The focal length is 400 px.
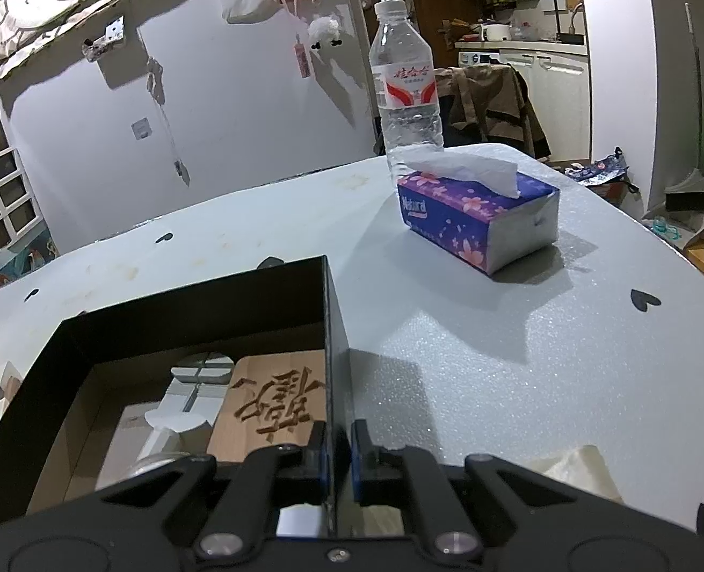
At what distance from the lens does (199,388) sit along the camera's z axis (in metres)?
0.222

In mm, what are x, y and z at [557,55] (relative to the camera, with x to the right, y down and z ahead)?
(996, -1158, 1531)

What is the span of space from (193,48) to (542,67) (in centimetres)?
169.0

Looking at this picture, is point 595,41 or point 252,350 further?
point 595,41

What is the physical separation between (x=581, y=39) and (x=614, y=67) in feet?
0.952

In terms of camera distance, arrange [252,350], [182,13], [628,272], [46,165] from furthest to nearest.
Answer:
1. [46,165]
2. [182,13]
3. [628,272]
4. [252,350]

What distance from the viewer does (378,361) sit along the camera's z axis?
24.0 centimetres

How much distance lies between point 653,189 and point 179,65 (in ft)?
5.538

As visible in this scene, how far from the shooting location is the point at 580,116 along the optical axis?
153.7cm

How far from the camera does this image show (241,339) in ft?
0.801

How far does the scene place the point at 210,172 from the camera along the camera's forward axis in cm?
110.5

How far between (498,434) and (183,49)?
45.80 inches

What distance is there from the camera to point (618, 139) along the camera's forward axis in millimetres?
1325

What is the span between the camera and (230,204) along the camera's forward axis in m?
0.546

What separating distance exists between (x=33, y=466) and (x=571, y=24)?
2692 millimetres

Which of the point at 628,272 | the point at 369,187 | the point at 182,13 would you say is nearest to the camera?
the point at 628,272

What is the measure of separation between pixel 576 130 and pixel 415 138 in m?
1.680

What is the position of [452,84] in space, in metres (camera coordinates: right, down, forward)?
(0.271, -0.553, 0.968)

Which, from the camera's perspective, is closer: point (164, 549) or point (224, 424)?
point (164, 549)

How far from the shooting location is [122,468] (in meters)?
0.195

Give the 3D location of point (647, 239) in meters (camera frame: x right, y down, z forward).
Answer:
(0.278, -0.052, 0.301)

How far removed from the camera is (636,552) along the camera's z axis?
0.132 ft

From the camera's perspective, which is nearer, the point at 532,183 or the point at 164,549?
the point at 164,549
